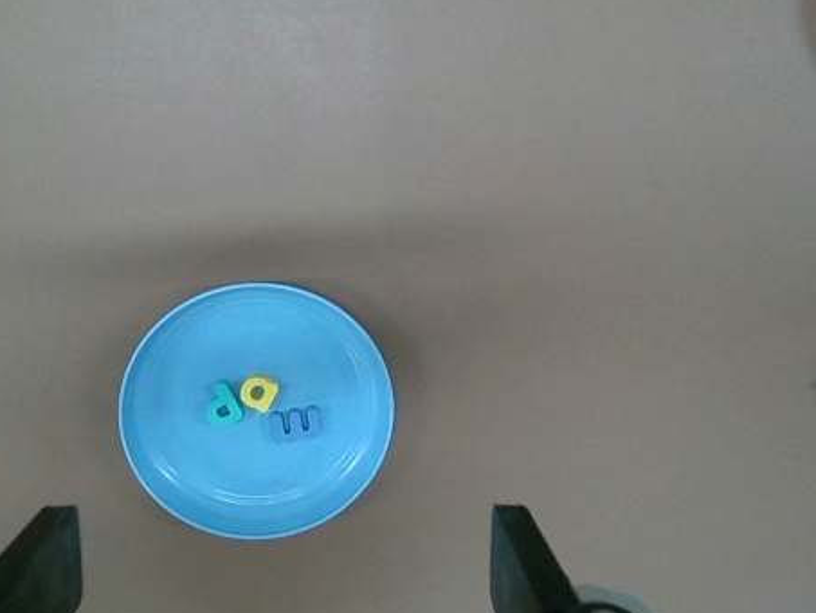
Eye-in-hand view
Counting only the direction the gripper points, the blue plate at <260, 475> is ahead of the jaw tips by 357 mm.
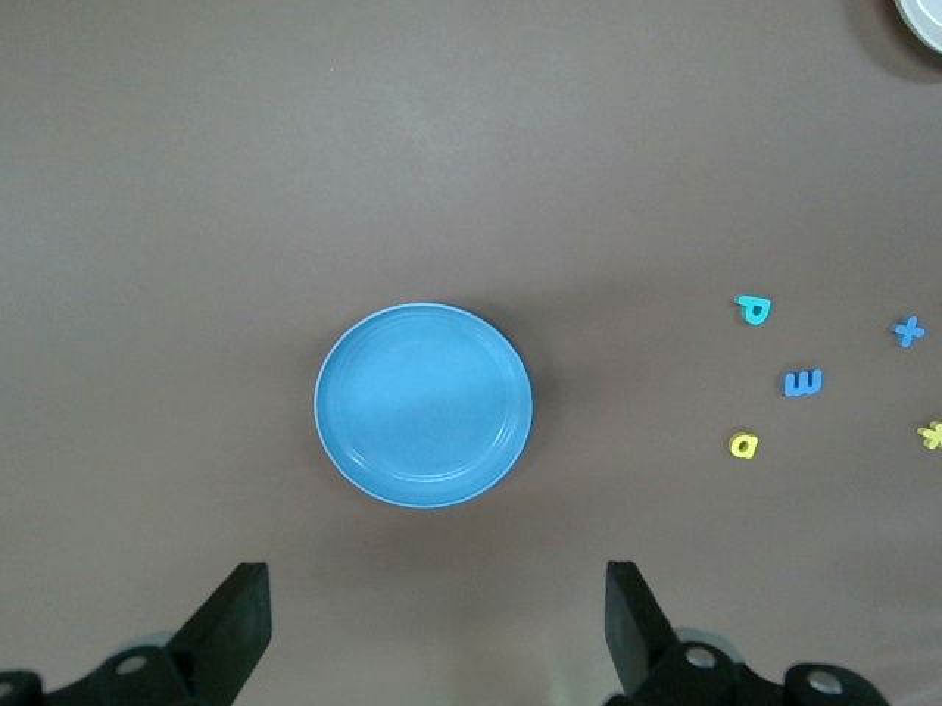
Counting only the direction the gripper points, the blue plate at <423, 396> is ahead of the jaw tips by 372 mm.
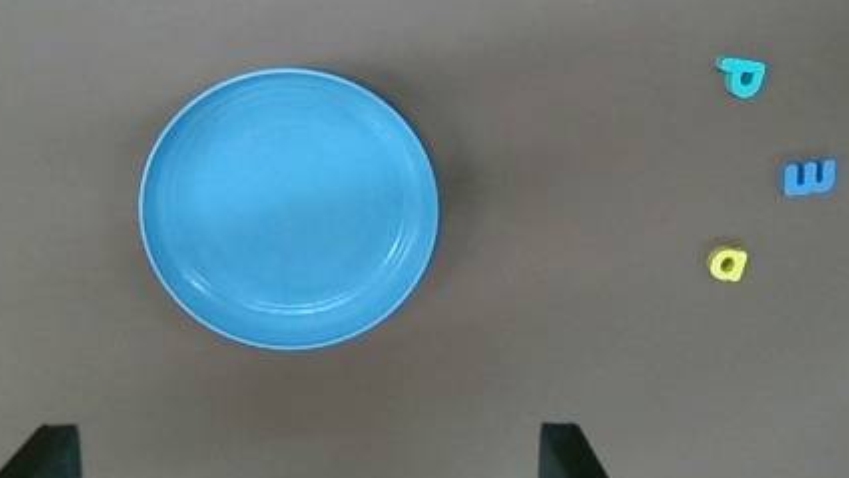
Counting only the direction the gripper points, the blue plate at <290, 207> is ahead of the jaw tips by 370 mm.
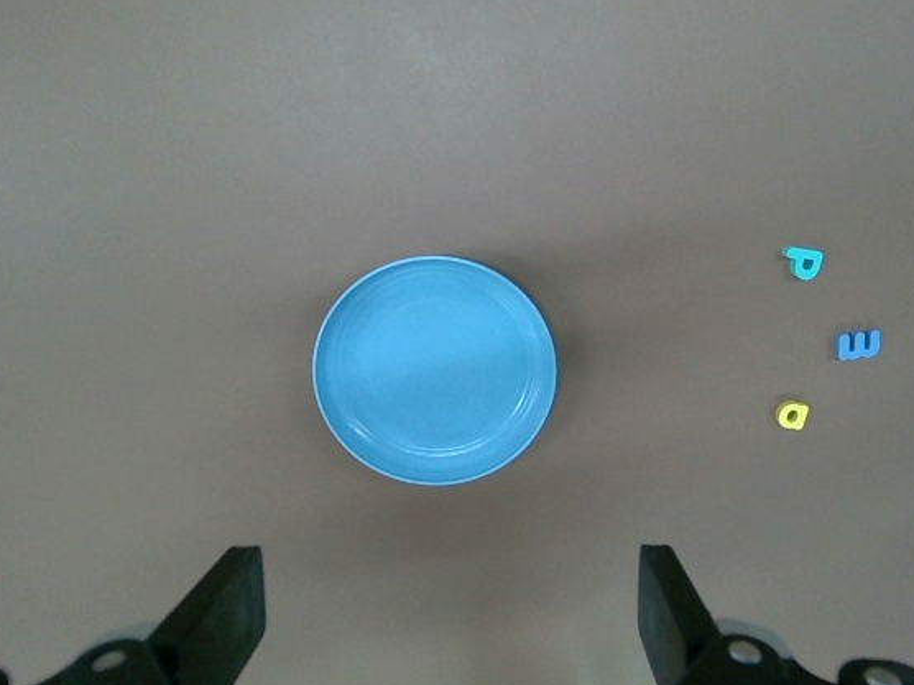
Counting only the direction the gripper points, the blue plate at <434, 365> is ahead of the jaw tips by 372 mm.
